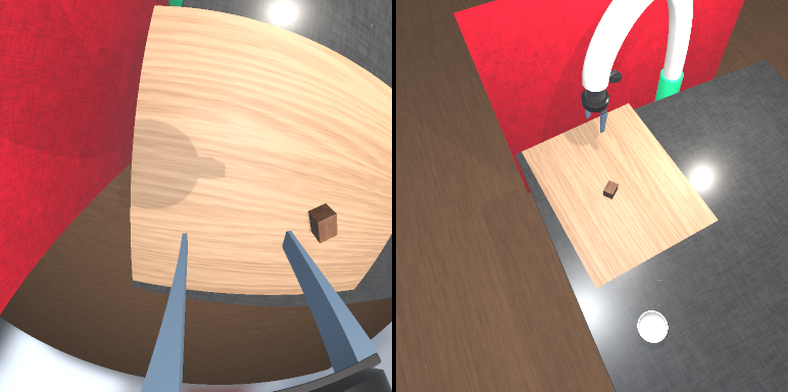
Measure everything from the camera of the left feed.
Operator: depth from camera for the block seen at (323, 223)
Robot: About 25.5cm
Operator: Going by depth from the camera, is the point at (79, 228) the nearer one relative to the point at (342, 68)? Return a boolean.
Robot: False
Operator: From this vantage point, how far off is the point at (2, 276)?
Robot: About 22.5cm
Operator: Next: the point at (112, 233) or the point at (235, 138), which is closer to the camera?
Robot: The point at (235, 138)
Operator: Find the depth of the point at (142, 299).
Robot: About 150.1cm
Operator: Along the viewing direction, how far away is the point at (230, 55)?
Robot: About 19.9cm
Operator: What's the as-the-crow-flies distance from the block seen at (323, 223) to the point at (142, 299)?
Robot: About 161.8cm
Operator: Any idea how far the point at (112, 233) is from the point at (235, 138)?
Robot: About 116.7cm
